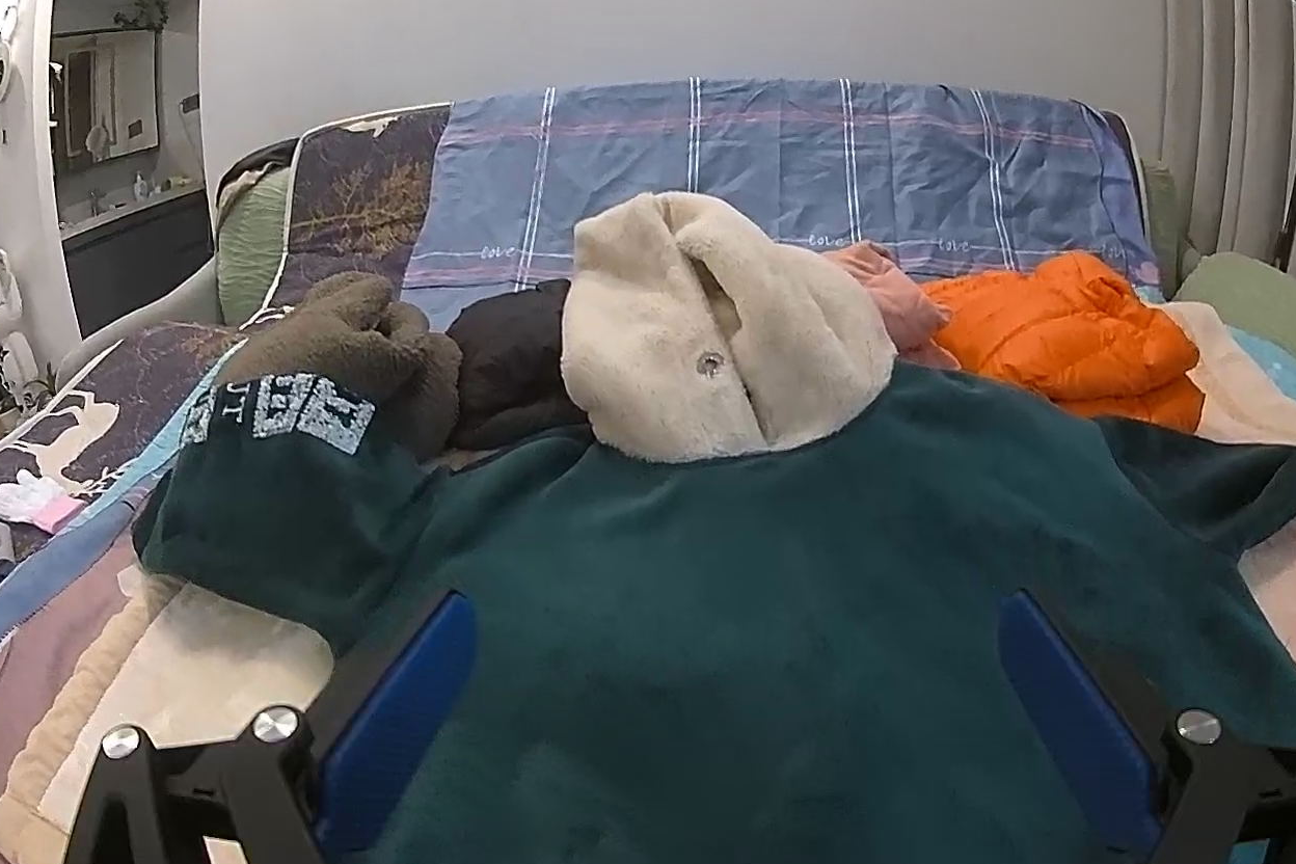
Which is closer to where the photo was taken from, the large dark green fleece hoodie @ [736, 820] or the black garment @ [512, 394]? large dark green fleece hoodie
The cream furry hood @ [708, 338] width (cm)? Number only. 25.1
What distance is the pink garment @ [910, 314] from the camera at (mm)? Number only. 515
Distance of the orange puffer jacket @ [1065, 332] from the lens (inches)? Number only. 19.4
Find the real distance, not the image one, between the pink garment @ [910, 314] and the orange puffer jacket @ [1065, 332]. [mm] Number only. 140
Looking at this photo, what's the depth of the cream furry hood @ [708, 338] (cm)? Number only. 46.2
